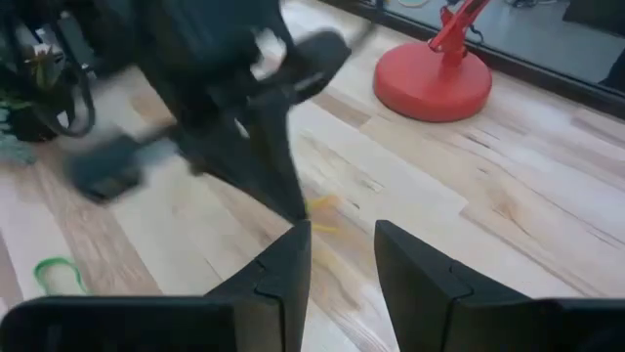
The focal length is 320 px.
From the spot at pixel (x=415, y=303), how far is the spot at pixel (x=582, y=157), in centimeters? Around 37.7 cm.
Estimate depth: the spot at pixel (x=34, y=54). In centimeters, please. It's roughly 35.0 cm from the lens.
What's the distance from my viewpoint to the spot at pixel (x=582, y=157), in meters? It's roughly 0.338 m from the lens.
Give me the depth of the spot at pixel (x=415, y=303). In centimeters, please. Its depth is about 7.4 cm.
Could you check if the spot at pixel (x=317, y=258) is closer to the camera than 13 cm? no
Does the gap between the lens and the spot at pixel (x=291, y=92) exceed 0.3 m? no
